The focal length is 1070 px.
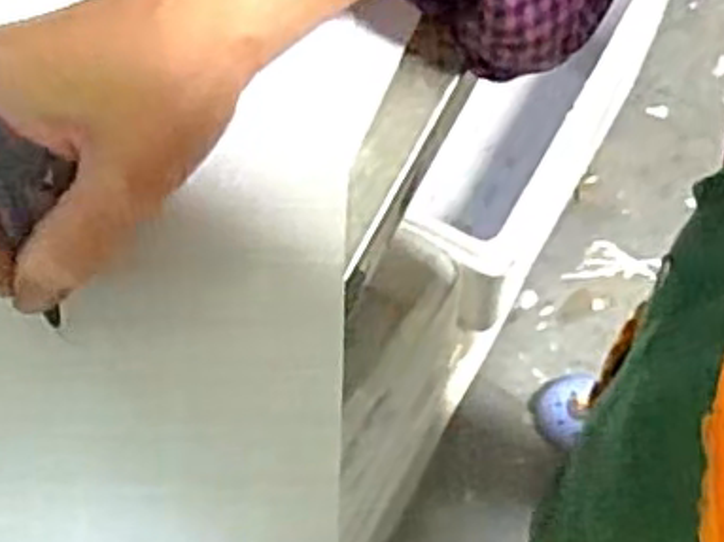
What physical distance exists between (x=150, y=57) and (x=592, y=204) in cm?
115.4

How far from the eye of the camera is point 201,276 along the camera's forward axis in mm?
370

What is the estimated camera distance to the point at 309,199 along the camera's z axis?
15.00 inches

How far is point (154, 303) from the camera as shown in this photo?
369 mm

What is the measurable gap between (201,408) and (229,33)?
0.402 ft

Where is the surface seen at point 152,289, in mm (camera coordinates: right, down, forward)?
(-72, 7, 369)

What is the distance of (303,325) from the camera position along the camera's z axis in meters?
0.364

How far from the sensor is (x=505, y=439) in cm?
128.6

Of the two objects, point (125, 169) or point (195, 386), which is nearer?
point (125, 169)

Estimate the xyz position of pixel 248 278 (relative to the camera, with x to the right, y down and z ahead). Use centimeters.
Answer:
(-3.9, 0.3, 37.0)

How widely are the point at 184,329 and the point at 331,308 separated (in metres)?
0.051

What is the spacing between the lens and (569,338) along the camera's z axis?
131.6cm

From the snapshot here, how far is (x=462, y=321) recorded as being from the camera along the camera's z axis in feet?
3.287

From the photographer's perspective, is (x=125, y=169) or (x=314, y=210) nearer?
(x=125, y=169)

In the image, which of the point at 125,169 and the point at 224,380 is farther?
the point at 224,380

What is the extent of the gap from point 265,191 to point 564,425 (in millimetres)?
954

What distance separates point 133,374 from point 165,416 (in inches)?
0.71

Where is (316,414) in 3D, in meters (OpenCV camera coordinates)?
(-0.015, 0.048, 0.354)

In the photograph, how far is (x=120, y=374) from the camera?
363mm

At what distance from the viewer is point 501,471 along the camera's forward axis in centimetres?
127.0

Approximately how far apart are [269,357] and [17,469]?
92 millimetres
